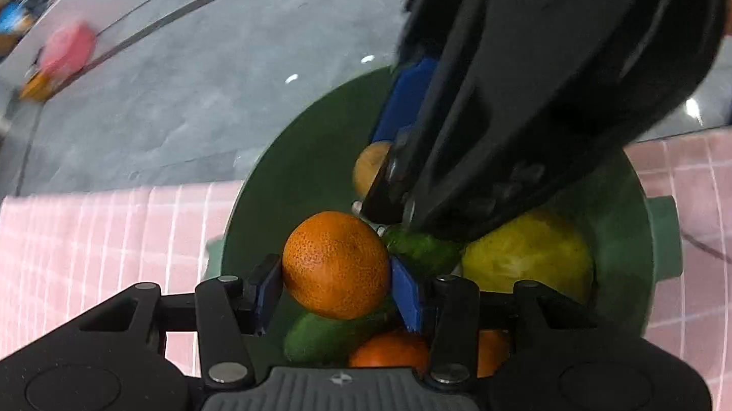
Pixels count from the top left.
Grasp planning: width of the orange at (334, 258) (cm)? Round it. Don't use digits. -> Four centimetres.
